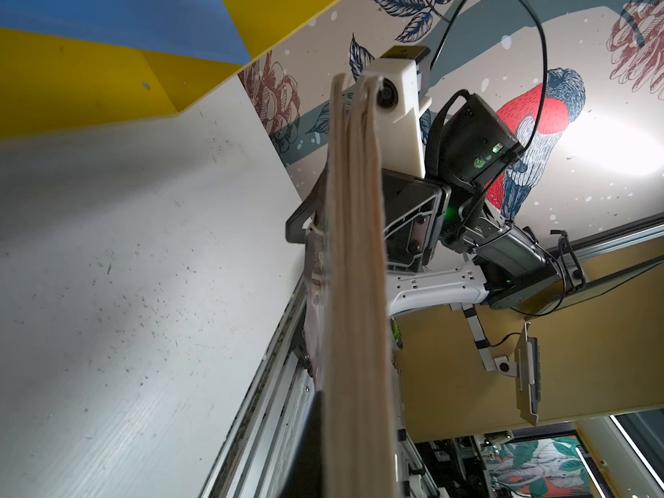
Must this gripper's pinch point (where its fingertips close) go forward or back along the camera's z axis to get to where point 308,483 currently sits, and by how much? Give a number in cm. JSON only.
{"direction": "back", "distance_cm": 3.4}

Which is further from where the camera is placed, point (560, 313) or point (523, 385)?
point (560, 313)

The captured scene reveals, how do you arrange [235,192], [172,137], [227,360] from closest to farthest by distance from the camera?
[227,360] → [172,137] → [235,192]

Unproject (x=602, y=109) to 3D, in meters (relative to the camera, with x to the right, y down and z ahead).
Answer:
(0.573, -0.277, 0.578)

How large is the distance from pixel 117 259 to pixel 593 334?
1.238 meters

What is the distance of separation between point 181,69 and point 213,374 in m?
0.365

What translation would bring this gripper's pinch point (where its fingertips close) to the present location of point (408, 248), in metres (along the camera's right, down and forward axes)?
(0.059, -0.050, 0.120)

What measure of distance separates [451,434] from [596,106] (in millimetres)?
1154

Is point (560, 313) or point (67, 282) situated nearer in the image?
point (67, 282)

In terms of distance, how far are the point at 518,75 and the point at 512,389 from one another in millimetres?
976

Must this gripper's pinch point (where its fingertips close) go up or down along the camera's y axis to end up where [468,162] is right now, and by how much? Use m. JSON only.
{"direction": "up", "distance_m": 0.123}

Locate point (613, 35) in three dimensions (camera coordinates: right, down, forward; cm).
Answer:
(54.1, -38.4, 52.1)

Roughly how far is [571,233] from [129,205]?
936 millimetres

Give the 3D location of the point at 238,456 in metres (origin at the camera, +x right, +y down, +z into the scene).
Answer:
(-0.105, 0.218, 0.322)

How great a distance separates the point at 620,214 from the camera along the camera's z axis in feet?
2.220

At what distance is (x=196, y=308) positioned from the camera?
1.098 ft

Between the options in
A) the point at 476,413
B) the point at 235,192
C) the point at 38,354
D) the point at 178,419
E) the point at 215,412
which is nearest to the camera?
the point at 38,354

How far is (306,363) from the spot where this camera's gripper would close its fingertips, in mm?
423

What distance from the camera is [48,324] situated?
0.209 m

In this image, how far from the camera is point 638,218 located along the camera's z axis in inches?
26.54

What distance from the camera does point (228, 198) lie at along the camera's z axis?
18.06 inches

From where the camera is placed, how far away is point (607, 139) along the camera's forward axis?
60.3cm

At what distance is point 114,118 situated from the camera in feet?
1.002

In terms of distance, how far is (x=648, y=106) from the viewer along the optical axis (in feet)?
1.848

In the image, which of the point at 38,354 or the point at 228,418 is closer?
the point at 38,354

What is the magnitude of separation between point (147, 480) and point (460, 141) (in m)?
0.377

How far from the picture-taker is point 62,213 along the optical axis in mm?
243
